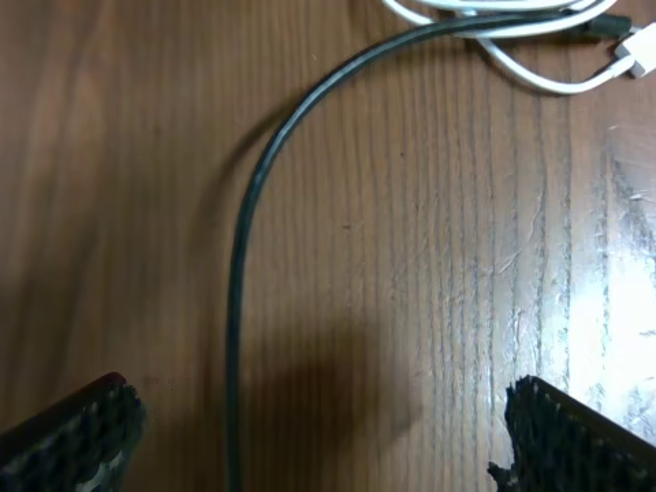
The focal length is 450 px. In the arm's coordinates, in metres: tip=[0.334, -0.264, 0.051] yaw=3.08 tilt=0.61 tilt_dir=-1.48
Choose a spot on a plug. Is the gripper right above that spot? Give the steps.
Plug: at (653, 45)
Spot straight below the gripper: (339, 369)
Error right in the image: about 0.111 m
Error up in the image: about 0.115 m
Image right, in the arm's axes = (cos(yaw), sin(yaw)) = (cos(3.08), sin(3.08)) = (-0.998, 0.062)
Image up, in the arm's axes = (-sin(yaw), cos(yaw)) = (-0.062, -0.998)
Move = error right * image right + error up * image up = 0.111 * (-0.998, 0.062) + 0.115 * (-0.062, -0.998) = (-0.118, -0.108) m
Goal = tip + move = (0.334, -0.264) + (-0.118, -0.108) = (0.216, -0.372) m
Distance to move = sqrt((-0.118)^2 + (-0.108)^2) = 0.160 m
Lined up (within 0.02 m)? 0.160 >= 0.02, so no
